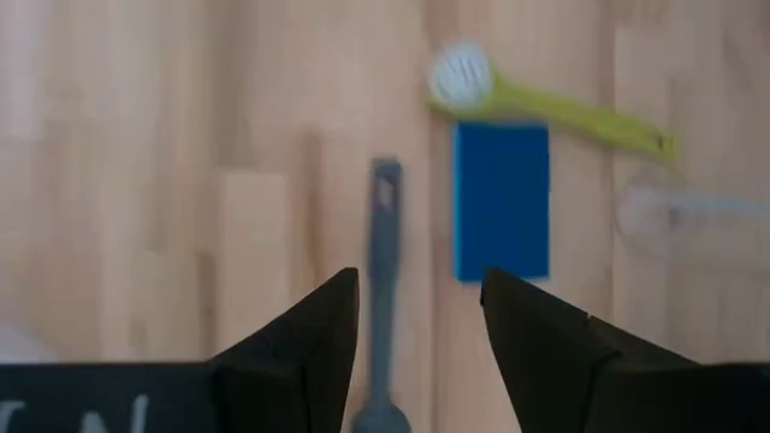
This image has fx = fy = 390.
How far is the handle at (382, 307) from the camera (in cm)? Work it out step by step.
True size ~ 16.0 cm
Edge pixels: (379, 407), (387, 159)
Apparent size = sqrt((387 - 379)**2 + (407 - 159)**2) = 248 px
Distance from the camera = focal length * true size / apparent size = 390 * 16.0 / 248 = 25.2 cm
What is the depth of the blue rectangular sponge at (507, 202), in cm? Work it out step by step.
True size ~ 6.6 cm
Edge pixels: (454, 202), (549, 202)
Apparent size = 549 - 454 = 95 px
Distance from the camera = focal length * true size / apparent size = 390 * 6.6 / 95 = 27.1 cm
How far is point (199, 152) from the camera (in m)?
0.240
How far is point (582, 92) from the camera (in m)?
0.279
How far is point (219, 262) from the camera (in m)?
0.243
